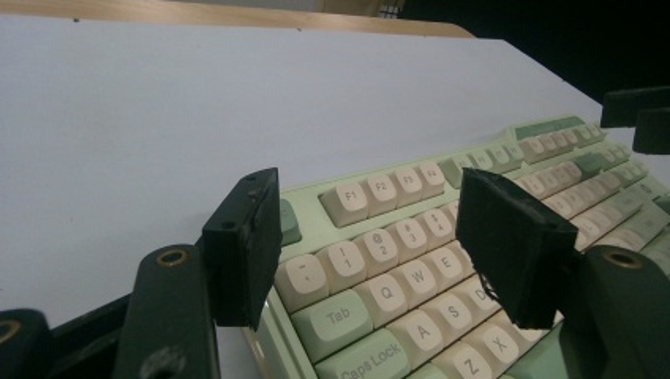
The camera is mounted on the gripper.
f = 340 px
> How much distance separates the camera from the keyboard at (545, 158)?
About 258 millimeters
> Tell me the distance between the camera and the surface at (101, 318).
About 64 millimeters
> The surface at (313, 111) vs the surface at (184, 112): is the first one farther from the camera? Answer yes or no.
Yes
